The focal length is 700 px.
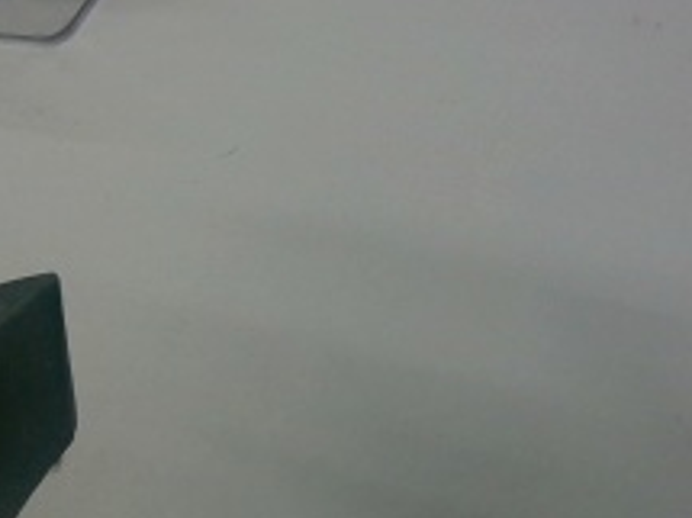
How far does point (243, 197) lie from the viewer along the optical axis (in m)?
0.183

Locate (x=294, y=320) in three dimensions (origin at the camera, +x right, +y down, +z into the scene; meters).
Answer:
(-0.012, 0.014, 0.161)

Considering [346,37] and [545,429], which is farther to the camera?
[346,37]

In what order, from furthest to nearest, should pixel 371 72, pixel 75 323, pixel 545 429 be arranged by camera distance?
pixel 371 72, pixel 75 323, pixel 545 429

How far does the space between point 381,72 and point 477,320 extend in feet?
0.272

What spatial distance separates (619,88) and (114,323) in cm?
14.2

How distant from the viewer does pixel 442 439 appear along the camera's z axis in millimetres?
141

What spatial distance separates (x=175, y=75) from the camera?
213mm

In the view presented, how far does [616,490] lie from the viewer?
0.429 ft

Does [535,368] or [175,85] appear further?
[175,85]

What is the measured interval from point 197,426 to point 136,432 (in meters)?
0.014

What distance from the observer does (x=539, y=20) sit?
0.659ft

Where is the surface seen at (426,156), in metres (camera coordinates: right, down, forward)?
(0.021, -0.027, 0.181)

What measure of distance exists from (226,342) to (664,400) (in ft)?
0.306

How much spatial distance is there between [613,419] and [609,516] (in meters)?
0.019

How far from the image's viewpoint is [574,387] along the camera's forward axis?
14.2cm

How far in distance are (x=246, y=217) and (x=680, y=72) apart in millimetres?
119

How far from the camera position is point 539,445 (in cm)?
13.7

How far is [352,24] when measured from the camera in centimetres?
21.3

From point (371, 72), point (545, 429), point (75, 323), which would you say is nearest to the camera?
point (545, 429)

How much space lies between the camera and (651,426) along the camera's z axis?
13.6 cm

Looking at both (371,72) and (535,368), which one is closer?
(535,368)

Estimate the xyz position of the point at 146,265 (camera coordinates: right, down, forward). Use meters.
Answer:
(-0.050, 0.002, 0.176)
